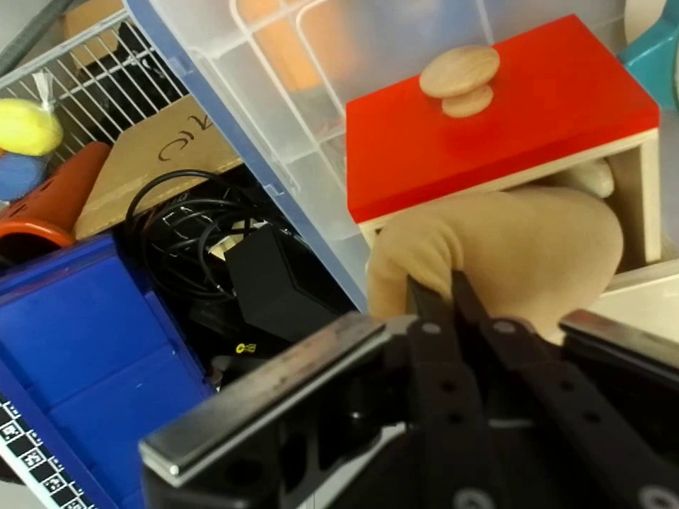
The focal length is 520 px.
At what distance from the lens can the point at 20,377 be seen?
1.390 ft

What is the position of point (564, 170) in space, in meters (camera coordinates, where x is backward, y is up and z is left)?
(-0.210, 0.035, -0.092)

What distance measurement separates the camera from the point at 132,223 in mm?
501

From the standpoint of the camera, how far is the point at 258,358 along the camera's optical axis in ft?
1.83

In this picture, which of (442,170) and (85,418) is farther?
(85,418)

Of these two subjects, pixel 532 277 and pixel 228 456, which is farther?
pixel 532 277

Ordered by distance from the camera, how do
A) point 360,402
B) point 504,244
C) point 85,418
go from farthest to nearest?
1. point 85,418
2. point 504,244
3. point 360,402

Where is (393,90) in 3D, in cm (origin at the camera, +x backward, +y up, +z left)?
(-25.8, 8.2, -2.7)

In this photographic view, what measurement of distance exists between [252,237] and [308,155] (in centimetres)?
21.6

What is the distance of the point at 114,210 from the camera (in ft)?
1.71

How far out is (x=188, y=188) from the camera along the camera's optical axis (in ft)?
1.61

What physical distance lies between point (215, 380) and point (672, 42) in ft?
1.95

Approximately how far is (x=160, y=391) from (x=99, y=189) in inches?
9.31

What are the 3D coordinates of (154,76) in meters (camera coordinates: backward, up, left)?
(-0.635, 0.216, 0.224)

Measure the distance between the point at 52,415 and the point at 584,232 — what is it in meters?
0.44

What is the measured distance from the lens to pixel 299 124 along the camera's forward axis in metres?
0.28

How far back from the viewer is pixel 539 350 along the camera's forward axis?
0.11 metres

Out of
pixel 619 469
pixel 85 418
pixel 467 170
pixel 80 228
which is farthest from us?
pixel 80 228

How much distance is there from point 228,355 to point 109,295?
17.5 centimetres

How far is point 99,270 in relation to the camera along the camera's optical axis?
1.452 ft

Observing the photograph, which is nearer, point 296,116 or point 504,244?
point 504,244

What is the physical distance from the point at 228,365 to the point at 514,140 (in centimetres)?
50.1

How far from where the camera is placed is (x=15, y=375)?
42.1 centimetres
